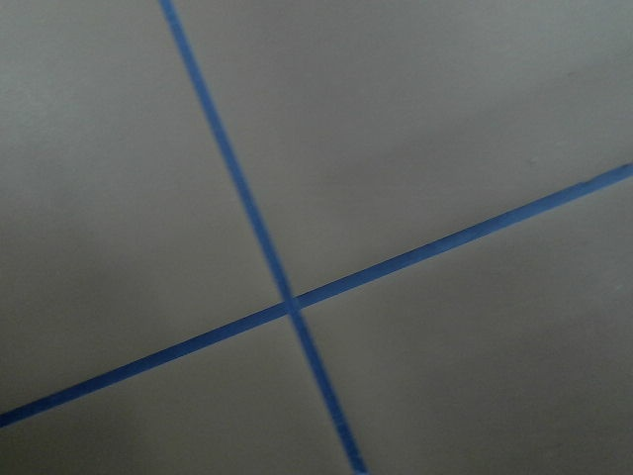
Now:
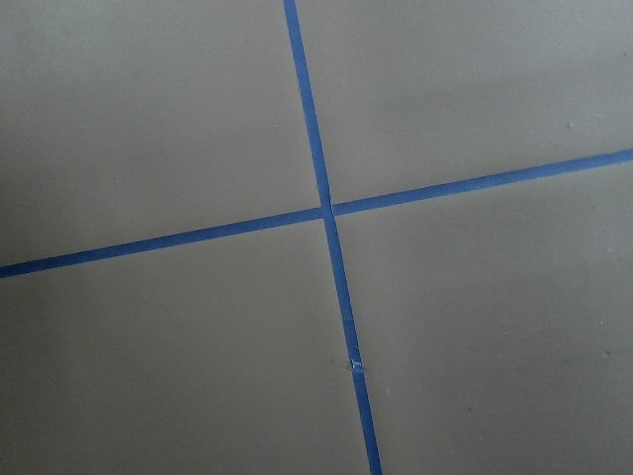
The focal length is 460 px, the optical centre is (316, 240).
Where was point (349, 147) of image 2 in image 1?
[301, 233]
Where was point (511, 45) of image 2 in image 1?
[449, 91]
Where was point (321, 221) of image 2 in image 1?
[287, 317]
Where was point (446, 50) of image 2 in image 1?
[381, 112]
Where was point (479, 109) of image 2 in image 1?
[430, 164]
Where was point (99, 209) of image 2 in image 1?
[50, 350]
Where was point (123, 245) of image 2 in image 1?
[79, 386]
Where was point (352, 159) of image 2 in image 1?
[307, 244]
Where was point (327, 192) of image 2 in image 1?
[287, 285]
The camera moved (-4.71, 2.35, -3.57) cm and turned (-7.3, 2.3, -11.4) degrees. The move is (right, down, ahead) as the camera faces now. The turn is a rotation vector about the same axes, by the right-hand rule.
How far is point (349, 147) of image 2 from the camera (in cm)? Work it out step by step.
Same point in image 1: (301, 233)
Lens distortion: small
Without the rotation = (301, 233) rotated by (7.3, -2.3, 11.4) degrees = (290, 170)
Parallax in x = 290 - 349 = -59 px
Pixels from centre = 290 - 316 = -26 px
Depth = (focal length * move right - pixels from centre * move ahead) / parallax = (460 * (-4.71) - (-26) * (-3.57)) / (-59) = (-2166.6 - 92.82) / (-59) = -2259.42 / (-59) = 38.3 cm
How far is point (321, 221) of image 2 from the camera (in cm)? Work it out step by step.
Same point in image 1: (287, 317)
Lens distortion: small
Without the rotation = (287, 317) rotated by (7.3, -2.3, 11.4) degrees = (260, 249)
Parallax in x = 260 - 321 = -61 px
Pixels from centre = 260 - 316 = -56 px
Depth = (focal length * move right - pixels from centre * move ahead) / parallax = (460 * (-4.71) - (-56) * (-3.57)) / (-61) = (-2166.6 - 199.92) / (-61) = -2366.52 / (-61) = 38.8 cm
